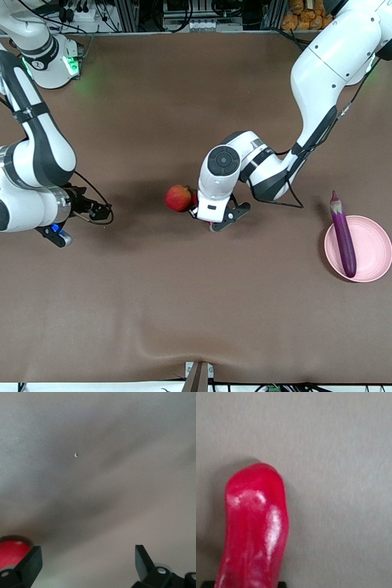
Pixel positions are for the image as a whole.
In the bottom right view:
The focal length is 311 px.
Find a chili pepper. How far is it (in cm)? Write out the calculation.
Pixel: (249, 555)
Opposite edges: (218, 571), (278, 579)
Size in the image = √((278 − 218)² + (579 − 571)²) = 61 px
Physical size ≈ 2.6 cm
Distance from the camera = focal length × physical size / size in the image = 311 × 2.6 / 61 = 13.3 cm
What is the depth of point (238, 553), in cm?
12.6
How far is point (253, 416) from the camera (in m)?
0.139
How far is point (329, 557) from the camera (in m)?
0.156
